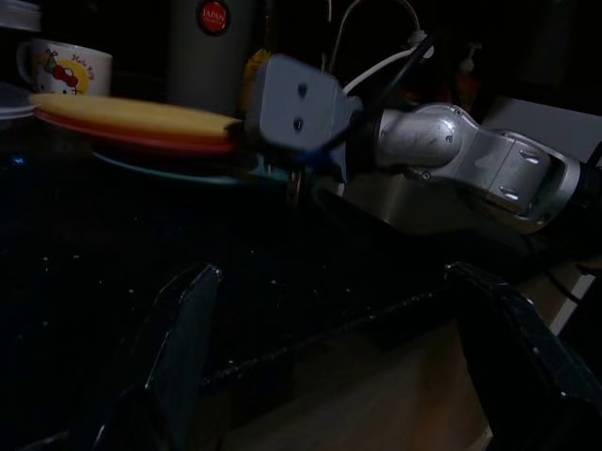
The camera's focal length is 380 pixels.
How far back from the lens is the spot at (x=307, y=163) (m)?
0.267 m

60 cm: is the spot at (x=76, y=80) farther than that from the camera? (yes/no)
no

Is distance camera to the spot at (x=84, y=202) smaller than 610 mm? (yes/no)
yes

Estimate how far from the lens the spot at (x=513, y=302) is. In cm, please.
8.3 cm

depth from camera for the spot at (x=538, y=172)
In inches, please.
10.6 in

